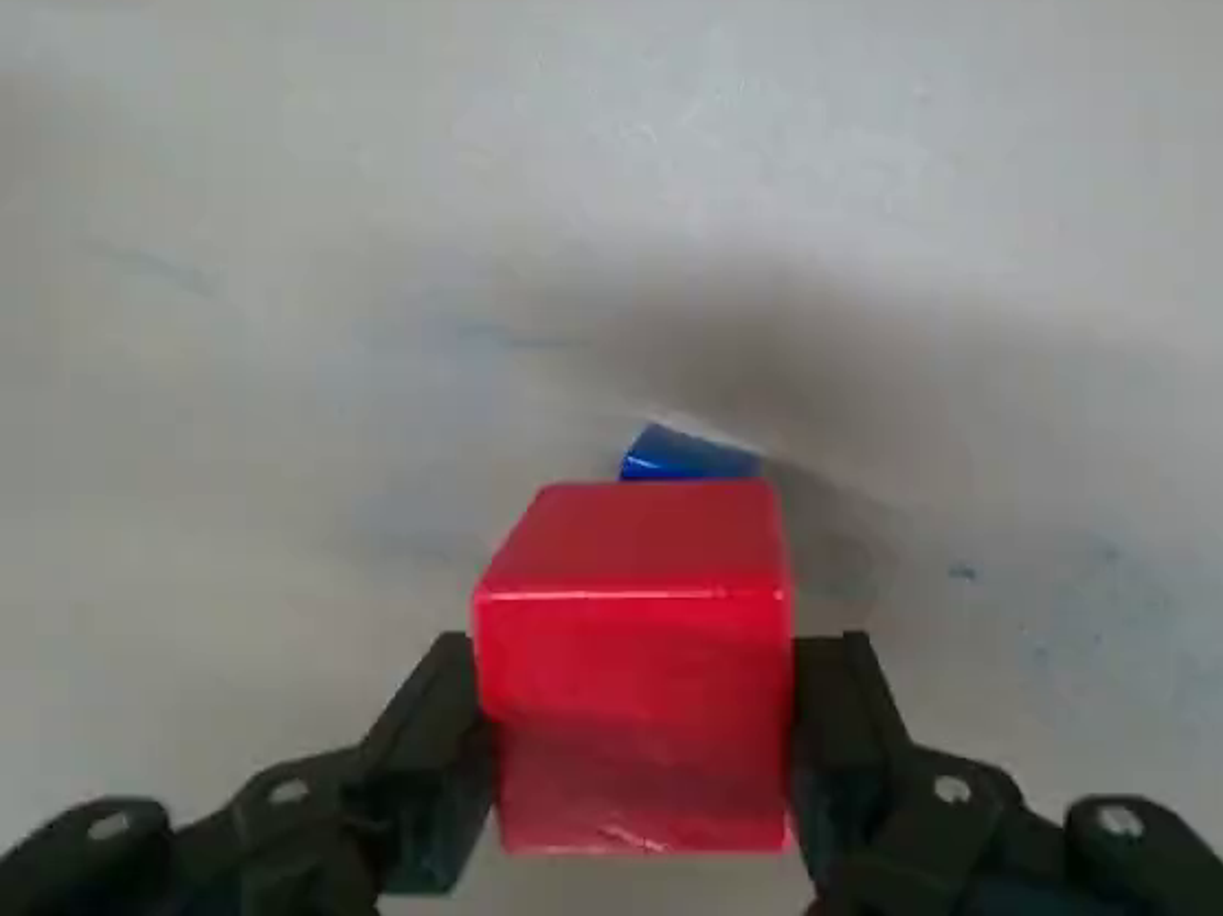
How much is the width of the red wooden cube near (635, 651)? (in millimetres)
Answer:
43 mm
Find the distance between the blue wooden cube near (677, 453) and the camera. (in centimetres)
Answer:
21.3 cm
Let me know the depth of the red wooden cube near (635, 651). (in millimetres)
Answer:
117 mm
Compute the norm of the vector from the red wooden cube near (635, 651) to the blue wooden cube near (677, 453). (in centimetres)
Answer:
9.8 cm
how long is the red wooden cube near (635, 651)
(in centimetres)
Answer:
6.1 cm
